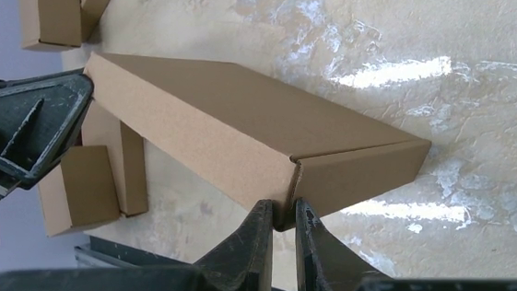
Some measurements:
I need to move sideways to line up with the cardboard at (76, 192), and the move is 26.2 cm left.
Measured along the approach axis, the fingertips are short of the cardboard at (76, 192) by 17.8 cm.
